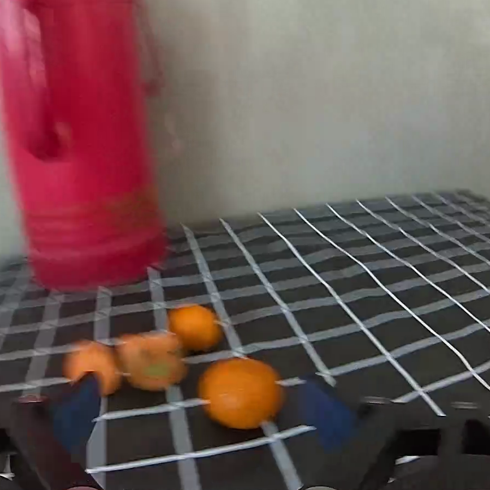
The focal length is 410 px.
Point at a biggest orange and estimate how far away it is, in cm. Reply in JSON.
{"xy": [240, 399], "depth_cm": 19.1}
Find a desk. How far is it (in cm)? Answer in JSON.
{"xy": [448, 286], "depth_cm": 30.8}
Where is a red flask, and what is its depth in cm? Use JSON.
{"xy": [77, 112], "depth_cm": 30.1}
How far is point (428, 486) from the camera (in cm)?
5.7
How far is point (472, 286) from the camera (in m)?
0.302
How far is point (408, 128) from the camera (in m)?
0.509
